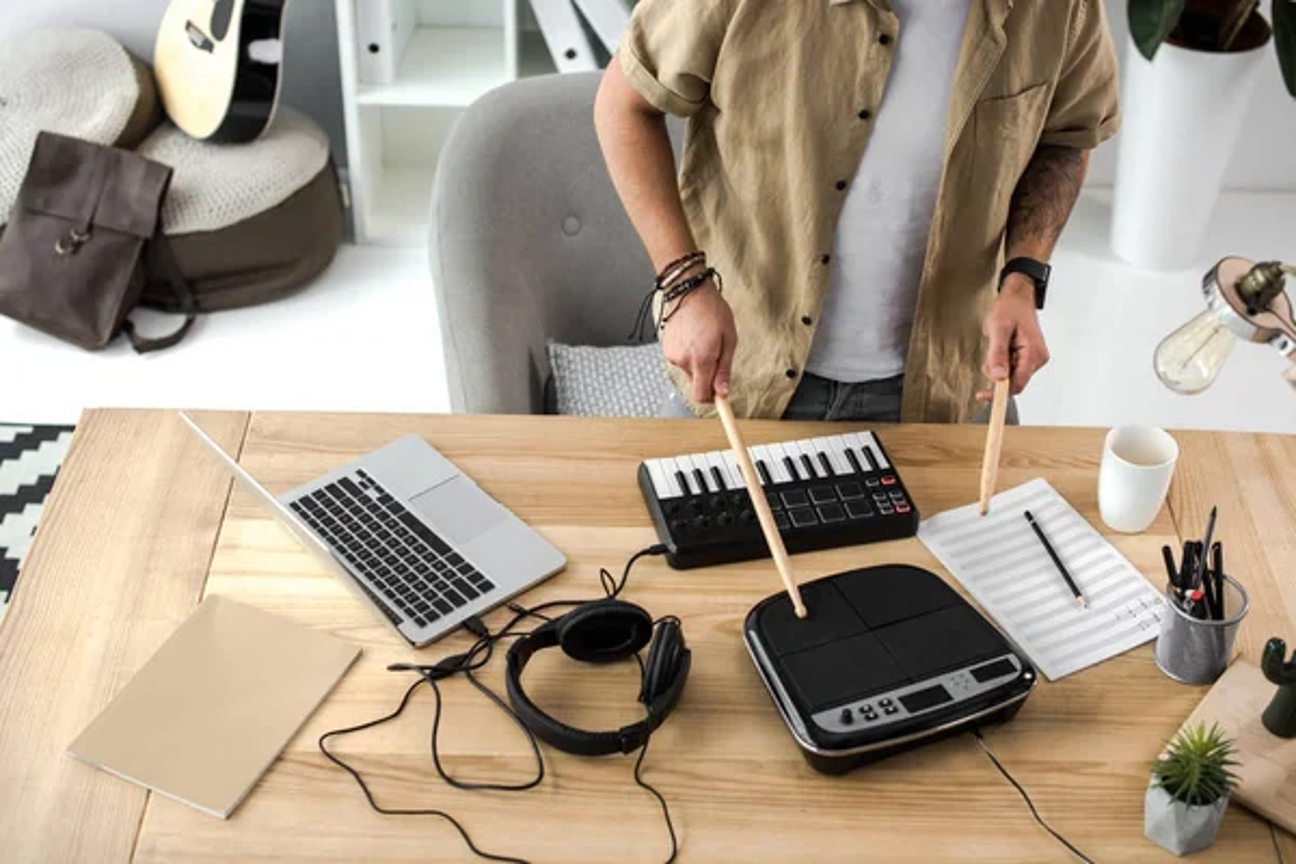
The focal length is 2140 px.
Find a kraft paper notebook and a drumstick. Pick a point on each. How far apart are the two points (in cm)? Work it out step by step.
Kraft paper notebook: at (214, 705), depth ~ 244.4 cm
Drumstick: at (759, 502), depth ~ 257.7 cm
Difference across the image ~ 66.7 cm
Depth difference = 257.7 - 244.4 = 13.3 cm
Straight-line distance = sqrt(difference across the image**2 + depth difference**2) = sqrt(66.7**2 + 13.3**2) = 68.0 cm
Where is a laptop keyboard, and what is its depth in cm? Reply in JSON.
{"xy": [392, 549], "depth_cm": 264.5}
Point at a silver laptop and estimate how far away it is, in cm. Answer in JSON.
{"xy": [409, 534], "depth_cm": 266.6}
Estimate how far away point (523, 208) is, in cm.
330.5
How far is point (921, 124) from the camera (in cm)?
283.7
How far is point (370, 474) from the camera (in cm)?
274.8
